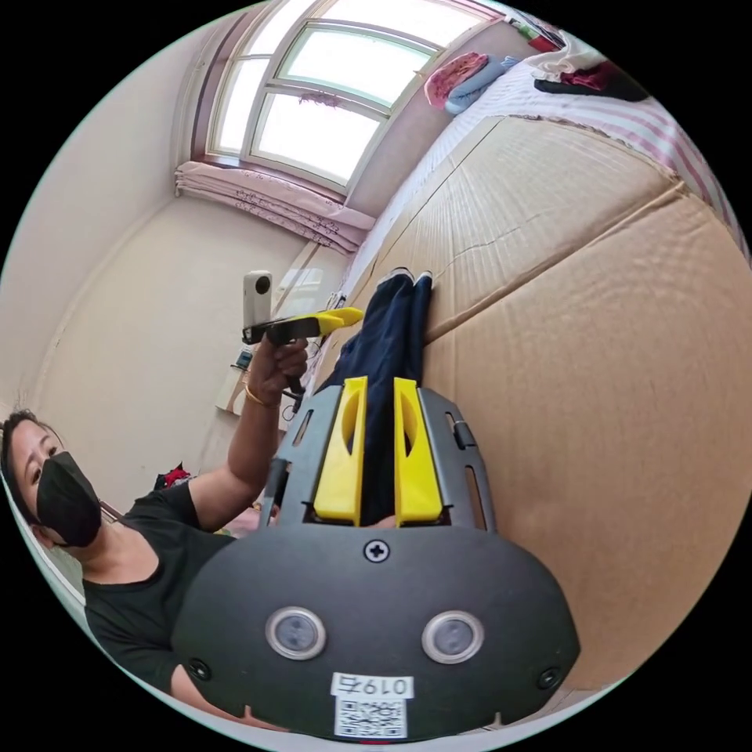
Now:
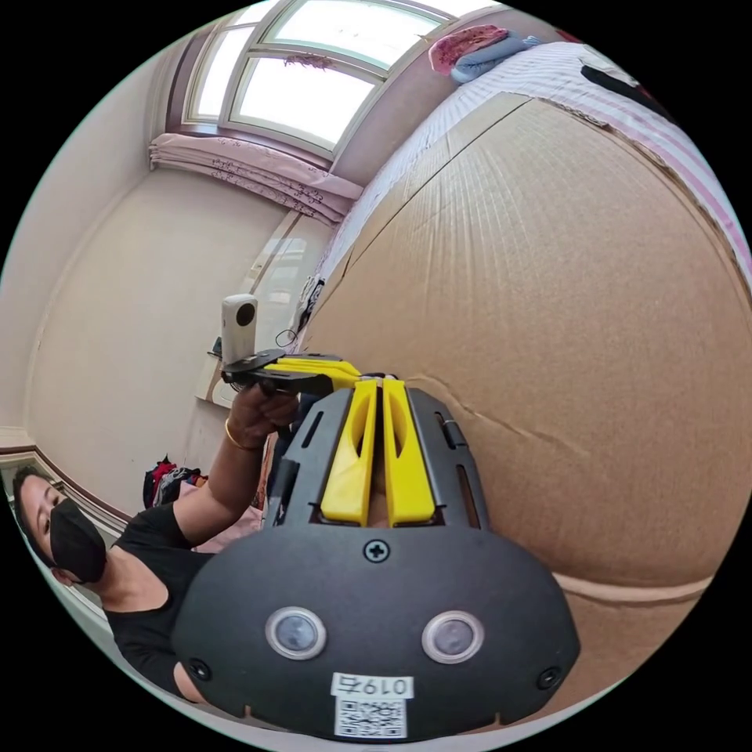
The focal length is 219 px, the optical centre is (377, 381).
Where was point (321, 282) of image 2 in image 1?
[343, 298]
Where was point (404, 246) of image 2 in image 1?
[427, 223]
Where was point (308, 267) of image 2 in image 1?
[326, 293]
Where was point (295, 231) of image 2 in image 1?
[314, 261]
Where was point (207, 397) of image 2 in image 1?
[228, 407]
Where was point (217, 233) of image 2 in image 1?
[241, 259]
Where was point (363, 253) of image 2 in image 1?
[389, 250]
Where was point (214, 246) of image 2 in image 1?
[239, 270]
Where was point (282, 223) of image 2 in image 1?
[301, 253]
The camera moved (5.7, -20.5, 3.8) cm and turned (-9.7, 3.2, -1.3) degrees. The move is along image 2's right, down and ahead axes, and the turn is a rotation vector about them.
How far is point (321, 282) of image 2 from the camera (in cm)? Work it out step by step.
Same point in image 1: (343, 298)
Lens distortion: too large to triangulate
Depth ≈ 137.8 cm
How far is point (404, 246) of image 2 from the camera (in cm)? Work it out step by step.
Same point in image 1: (427, 223)
Lens distortion: too large to triangulate
Depth ≈ 32.8 cm
